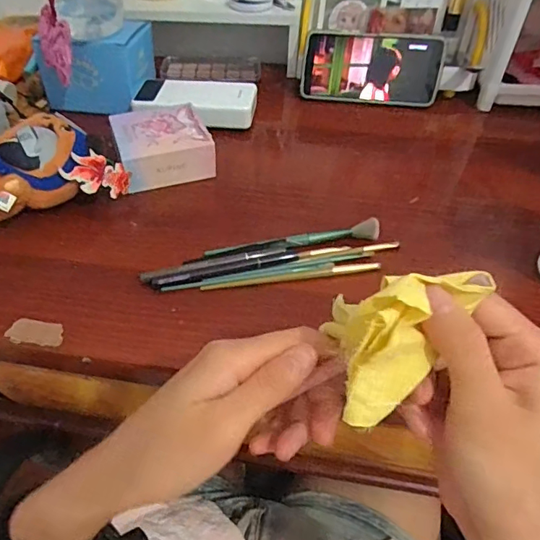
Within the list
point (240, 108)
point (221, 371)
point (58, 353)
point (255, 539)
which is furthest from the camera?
point (240, 108)

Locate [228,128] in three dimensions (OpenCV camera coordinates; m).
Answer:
(-0.052, -0.164, 0.557)

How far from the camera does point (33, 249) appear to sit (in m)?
0.43

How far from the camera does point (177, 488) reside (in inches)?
8.22

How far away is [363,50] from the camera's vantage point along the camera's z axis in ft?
1.99

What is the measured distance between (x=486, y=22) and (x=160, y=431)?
0.64 m

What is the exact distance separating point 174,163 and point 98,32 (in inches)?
8.44

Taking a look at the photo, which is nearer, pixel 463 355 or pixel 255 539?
pixel 463 355

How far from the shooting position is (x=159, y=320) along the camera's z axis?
0.37 m

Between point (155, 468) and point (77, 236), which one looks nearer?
point (155, 468)

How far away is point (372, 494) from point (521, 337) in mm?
400

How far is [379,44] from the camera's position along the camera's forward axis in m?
0.60

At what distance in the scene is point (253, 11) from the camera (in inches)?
25.21

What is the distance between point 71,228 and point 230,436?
0.32 meters

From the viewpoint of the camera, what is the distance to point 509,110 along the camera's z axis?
2.054 ft

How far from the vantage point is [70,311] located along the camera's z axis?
0.37 meters

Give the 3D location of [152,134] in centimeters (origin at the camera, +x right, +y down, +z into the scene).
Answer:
(-12.4, -13.9, 48.2)

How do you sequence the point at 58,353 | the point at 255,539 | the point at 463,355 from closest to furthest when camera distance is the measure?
the point at 463,355 < the point at 58,353 < the point at 255,539

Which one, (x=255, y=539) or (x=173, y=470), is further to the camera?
(x=255, y=539)

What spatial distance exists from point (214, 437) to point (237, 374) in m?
0.03

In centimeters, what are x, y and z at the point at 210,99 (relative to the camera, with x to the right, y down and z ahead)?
(-7.3, -19.5, 54.8)

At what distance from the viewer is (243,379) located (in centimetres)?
21.9

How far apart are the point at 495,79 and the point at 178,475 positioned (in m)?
0.59
